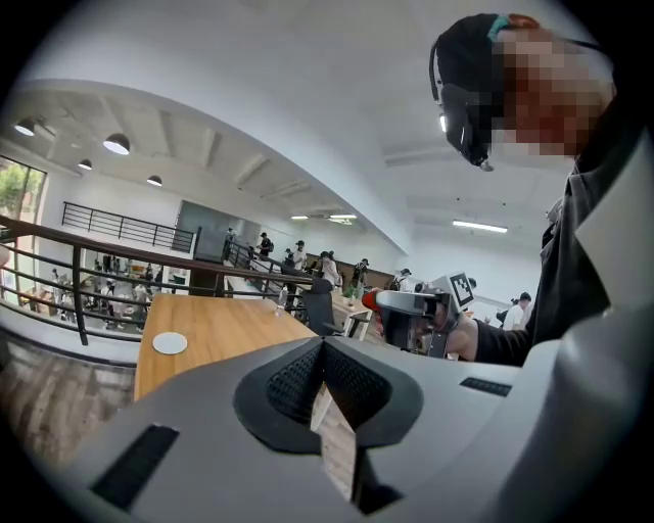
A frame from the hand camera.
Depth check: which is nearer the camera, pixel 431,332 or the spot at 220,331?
I'd say pixel 431,332.
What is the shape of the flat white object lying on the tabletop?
The flat white object is round.
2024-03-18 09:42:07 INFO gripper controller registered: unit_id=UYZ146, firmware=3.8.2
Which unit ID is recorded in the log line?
The unit ID recorded in the log line is UYZ146.
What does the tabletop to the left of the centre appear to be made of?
Light brown wood.
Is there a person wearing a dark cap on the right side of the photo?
Yes, a person wearing a dark cap is on the right side.
